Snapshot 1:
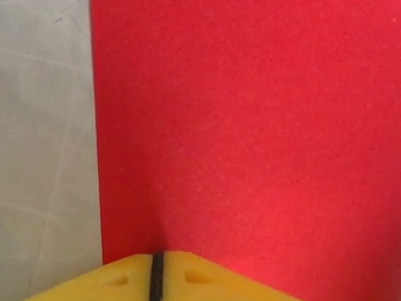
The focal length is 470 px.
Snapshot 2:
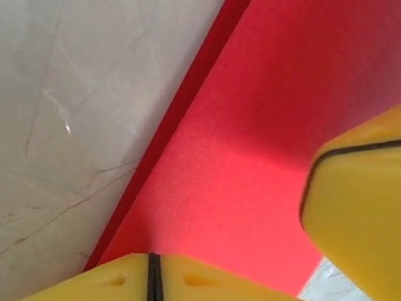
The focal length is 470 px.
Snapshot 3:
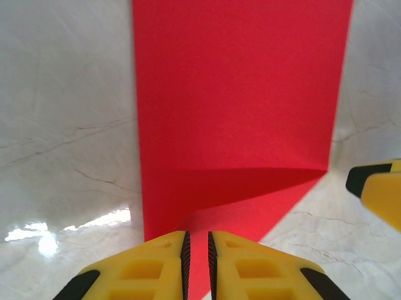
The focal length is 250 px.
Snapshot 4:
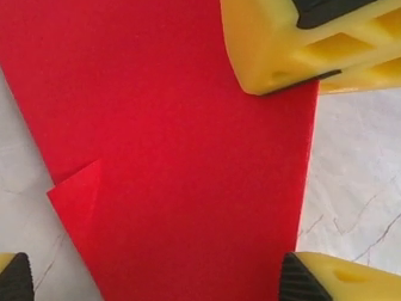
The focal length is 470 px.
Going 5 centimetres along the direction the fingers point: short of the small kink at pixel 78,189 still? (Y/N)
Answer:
N
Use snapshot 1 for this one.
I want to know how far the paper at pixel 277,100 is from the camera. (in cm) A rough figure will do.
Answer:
The range from the camera to the paper at pixel 277,100 is 10 centimetres.
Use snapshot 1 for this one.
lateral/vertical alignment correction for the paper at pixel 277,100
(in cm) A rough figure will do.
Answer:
For the TCP to aim directly at the paper at pixel 277,100, the required in-plane correction is 3 centimetres right and 3 centimetres up.
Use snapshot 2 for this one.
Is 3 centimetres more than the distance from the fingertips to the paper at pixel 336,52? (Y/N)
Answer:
N
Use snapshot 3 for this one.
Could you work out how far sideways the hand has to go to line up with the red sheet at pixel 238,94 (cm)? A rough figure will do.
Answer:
With respect to the gripper tips, the lateral displacement of the red sheet at pixel 238,94 is 2 centimetres right.
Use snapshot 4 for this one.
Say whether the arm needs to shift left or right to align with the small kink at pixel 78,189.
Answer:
To bring the tool in line with the small kink at pixel 78,189, nudge it left.
